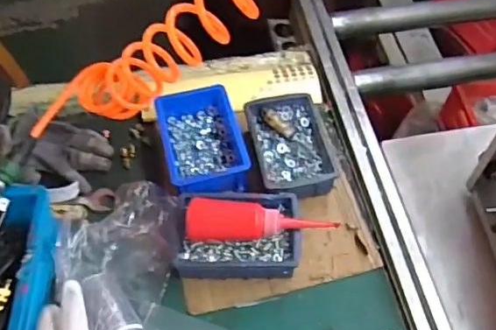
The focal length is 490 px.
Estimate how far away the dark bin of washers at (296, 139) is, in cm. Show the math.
Opposite edges: (277, 96), (303, 198)
True size ≈ 13.8 cm
Size in the image = √((303 - 277)² + (198 - 96)²) = 105 px
Distance from the camera = focal length · true size / size in the image = 490 · 13.8 / 105 = 64.4 cm
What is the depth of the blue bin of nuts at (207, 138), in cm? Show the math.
Opposite edges: (192, 90), (214, 192)
True size ≈ 13.7 cm
Size in the image = √((214 - 192)² + (192 - 90)²) = 104 px
Distance from the camera = focal length · true size / size in the image = 490 · 13.7 / 104 = 64.5 cm
